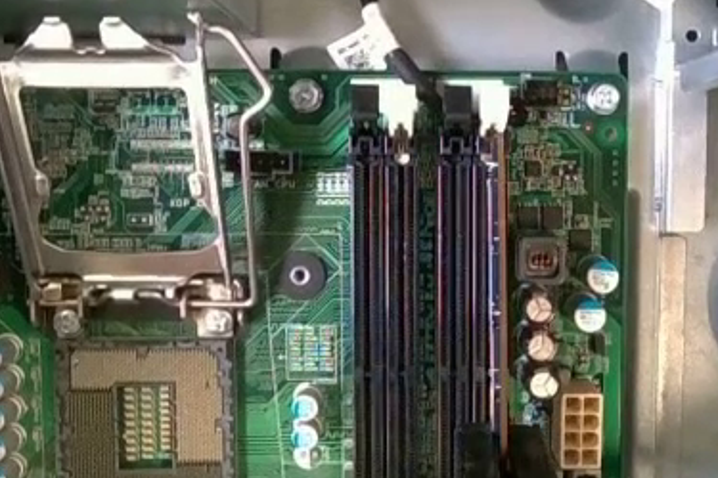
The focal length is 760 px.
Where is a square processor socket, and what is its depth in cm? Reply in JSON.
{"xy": [148, 434], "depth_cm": 18.4}
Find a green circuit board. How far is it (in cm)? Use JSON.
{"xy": [113, 150], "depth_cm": 18.1}
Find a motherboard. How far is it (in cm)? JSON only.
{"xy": [41, 450], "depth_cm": 18.4}
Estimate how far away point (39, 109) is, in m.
0.178
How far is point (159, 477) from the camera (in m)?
0.185
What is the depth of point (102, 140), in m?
0.180
